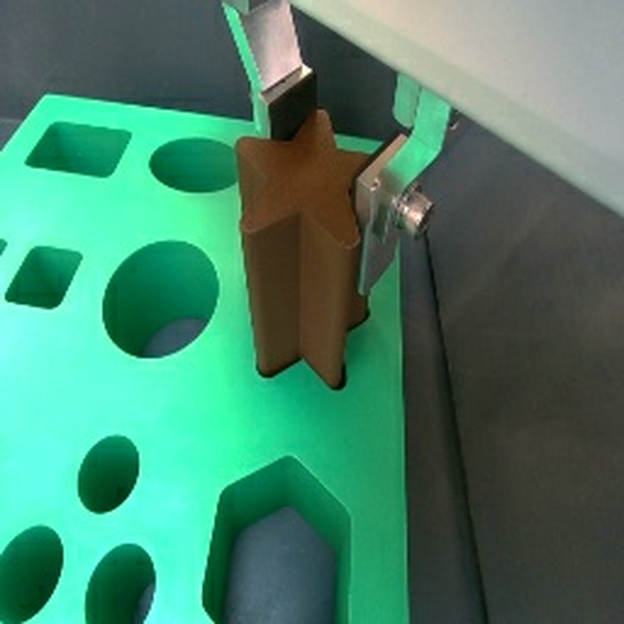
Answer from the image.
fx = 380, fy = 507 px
Point x=610, y=442: less than 360 mm from camera? Yes.
Distance of point x=49, y=147 from the lens (mm)? Number only. 235
Could you work out the distance between point x=49, y=147 and point x=610, y=442 (mm)? Number only. 316
Need depth of point x=361, y=57 from the camera. [mm] Number only. 280
What's the camera's distance to point x=108, y=469 (mm)? Number only. 154
Depth comparison between point x=535, y=91 and point x=227, y=179: which is farther? point x=227, y=179
How far is point x=176, y=42 from where the picture was taken (mm)? Number only. 286
